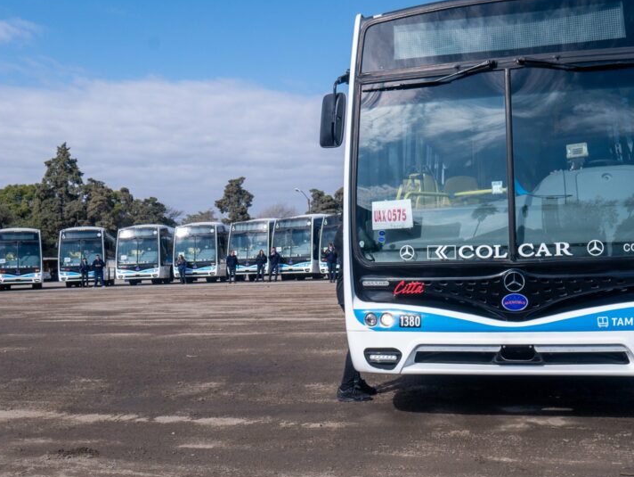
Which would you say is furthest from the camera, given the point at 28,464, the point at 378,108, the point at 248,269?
the point at 248,269

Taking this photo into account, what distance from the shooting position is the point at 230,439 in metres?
6.47

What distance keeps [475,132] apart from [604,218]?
48.4 inches

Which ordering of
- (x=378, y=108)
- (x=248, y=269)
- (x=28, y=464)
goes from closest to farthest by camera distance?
(x=28, y=464)
(x=378, y=108)
(x=248, y=269)

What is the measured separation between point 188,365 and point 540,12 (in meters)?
6.19

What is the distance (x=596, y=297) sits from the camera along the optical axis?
6.14m

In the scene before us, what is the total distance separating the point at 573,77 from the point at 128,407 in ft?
16.7

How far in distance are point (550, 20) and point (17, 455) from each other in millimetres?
5550

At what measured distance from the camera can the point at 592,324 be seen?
6.10m

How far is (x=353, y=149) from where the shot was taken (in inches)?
271

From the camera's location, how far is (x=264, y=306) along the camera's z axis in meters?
20.7

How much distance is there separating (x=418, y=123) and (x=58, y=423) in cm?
420

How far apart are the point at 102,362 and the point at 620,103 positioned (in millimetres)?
7462

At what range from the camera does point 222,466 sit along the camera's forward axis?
18.6 feet

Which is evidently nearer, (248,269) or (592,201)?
(592,201)

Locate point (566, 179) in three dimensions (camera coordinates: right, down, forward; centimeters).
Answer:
(198, -47, 640)

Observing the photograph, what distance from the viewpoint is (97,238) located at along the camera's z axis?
4541 cm

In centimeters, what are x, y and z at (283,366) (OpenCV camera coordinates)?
(-41, 159, 989)

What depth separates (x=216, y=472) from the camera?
5.51 metres

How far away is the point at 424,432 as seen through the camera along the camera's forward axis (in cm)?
643

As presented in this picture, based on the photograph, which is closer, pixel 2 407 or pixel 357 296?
pixel 357 296

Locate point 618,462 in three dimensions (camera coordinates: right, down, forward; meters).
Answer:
(2.04, 1.51, 5.49)
